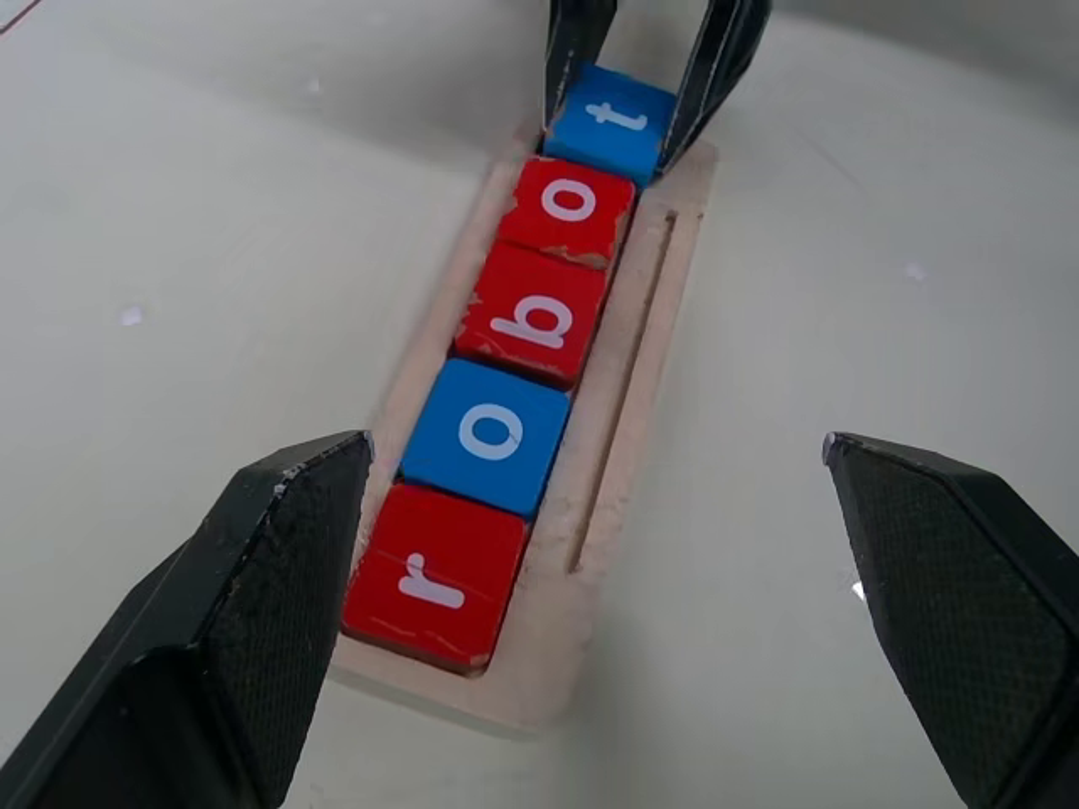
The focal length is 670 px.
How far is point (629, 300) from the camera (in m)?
0.168
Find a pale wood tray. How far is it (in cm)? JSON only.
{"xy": [526, 686], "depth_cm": 12.9}
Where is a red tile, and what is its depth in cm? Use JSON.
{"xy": [570, 209], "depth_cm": 17.3}
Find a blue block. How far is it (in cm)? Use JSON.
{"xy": [484, 439], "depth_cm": 14.6}
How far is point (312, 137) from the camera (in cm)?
19.5
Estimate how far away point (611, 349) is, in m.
0.162
